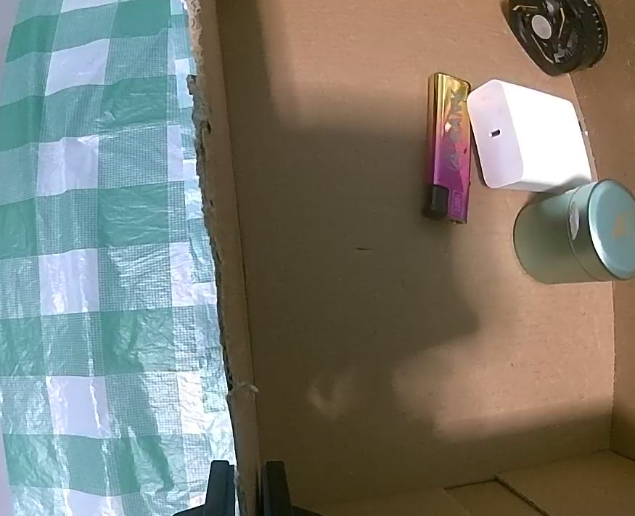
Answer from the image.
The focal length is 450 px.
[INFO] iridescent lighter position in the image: (448, 148)
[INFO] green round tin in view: yes
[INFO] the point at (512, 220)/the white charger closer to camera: white charger
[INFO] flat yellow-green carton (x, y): not visible
